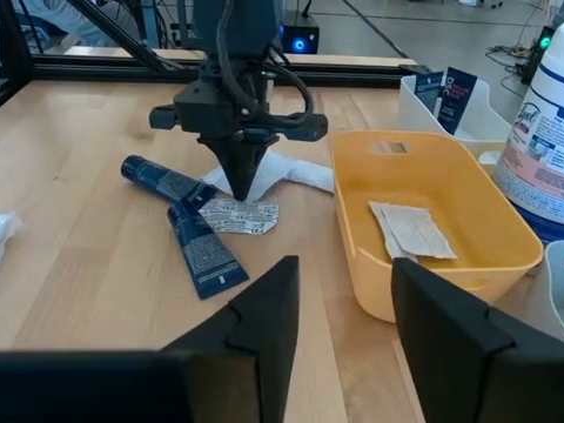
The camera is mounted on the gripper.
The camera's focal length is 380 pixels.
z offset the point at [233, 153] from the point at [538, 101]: 10.1 cm
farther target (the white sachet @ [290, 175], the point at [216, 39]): the white sachet @ [290, 175]
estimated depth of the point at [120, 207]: 41.8 cm
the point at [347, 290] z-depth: 33.6 cm
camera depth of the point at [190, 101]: 33.0 cm
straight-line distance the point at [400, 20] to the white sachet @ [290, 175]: 456.4 cm
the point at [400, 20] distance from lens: 426.0 cm
